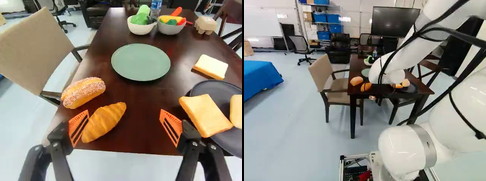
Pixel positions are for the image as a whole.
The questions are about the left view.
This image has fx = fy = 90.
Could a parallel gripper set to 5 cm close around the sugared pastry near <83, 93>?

no

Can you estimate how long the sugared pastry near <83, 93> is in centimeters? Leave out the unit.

13.1

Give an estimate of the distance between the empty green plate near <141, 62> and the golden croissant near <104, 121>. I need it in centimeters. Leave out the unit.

29.4

